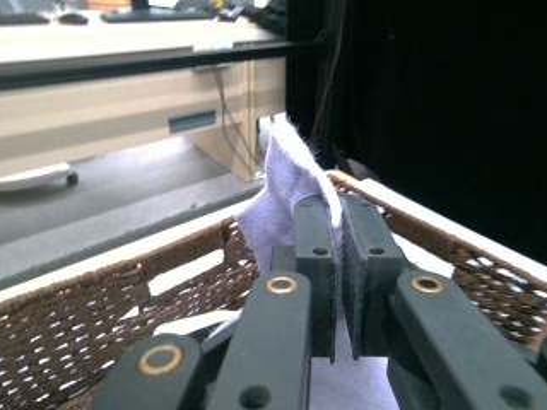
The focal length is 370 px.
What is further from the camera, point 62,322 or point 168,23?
point 168,23

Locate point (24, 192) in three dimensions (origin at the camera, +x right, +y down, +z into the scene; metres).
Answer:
(-1.188, -0.061, 1.829)

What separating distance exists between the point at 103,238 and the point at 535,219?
1.565 meters

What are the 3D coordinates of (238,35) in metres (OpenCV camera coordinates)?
(-0.122, -0.600, 1.313)

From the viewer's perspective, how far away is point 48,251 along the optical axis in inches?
57.53

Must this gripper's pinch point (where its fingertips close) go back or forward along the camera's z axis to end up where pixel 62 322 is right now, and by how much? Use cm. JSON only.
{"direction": "forward", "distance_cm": 18.6}

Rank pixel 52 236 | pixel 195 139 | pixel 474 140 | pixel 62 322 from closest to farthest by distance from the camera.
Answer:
pixel 62 322, pixel 474 140, pixel 52 236, pixel 195 139

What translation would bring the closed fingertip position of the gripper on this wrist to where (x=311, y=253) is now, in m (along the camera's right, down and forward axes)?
(-0.008, 0.002, -0.037)

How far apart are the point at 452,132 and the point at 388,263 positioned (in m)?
1.372

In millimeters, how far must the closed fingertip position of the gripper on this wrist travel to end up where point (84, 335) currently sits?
283

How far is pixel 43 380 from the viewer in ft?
1.004

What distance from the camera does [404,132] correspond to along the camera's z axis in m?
1.456

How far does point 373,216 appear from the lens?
9.2 centimetres

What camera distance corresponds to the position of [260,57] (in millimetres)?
1292

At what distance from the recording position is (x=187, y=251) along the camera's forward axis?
0.344 m

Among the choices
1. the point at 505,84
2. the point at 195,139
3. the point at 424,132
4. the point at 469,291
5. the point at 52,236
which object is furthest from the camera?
the point at 195,139

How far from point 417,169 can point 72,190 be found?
5.242 feet

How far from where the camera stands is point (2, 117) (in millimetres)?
1232

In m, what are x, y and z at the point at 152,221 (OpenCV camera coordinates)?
(-0.519, 0.071, 1.634)

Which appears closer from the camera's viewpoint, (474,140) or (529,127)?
(529,127)

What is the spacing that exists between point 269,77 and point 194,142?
78.0cm

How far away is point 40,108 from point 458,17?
4.617 ft

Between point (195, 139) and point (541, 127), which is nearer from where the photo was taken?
point (541, 127)

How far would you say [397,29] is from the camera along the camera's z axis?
136.1 cm

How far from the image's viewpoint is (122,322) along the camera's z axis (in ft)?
1.083

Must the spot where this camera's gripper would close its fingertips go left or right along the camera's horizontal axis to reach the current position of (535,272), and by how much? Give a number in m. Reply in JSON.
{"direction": "right", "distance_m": 0.333}

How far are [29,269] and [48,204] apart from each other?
0.450 m
